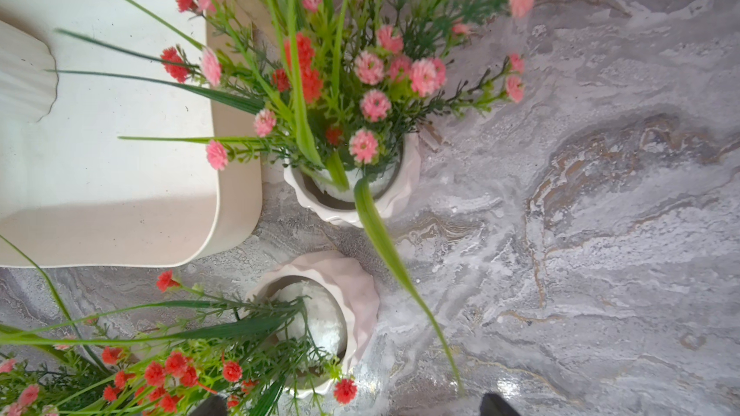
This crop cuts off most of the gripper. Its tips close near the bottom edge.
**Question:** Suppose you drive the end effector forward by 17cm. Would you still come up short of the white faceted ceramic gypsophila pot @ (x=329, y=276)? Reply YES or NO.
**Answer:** NO

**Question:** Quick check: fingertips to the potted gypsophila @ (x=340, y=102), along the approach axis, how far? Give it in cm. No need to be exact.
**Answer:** 6cm

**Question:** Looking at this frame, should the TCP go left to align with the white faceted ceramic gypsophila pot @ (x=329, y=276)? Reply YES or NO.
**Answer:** YES

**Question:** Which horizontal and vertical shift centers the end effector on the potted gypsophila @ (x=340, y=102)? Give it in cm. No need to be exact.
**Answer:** left 0cm, up 8cm

